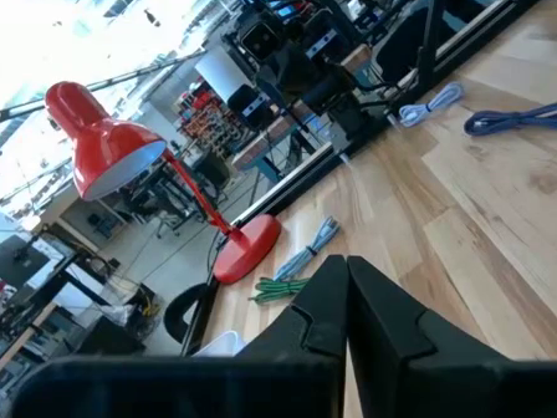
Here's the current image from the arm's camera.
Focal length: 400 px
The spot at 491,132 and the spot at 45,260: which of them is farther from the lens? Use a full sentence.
Between the spot at 45,260 and the spot at 491,132, the one that lies farther from the camera is the spot at 45,260.
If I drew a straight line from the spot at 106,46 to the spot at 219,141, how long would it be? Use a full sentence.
The distance from the spot at 106,46 to the spot at 219,141 is 1.77 m.
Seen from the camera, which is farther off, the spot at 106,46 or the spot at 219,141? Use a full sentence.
From the camera's viewpoint, the farther of the spot at 106,46 and the spot at 219,141 is the spot at 219,141.
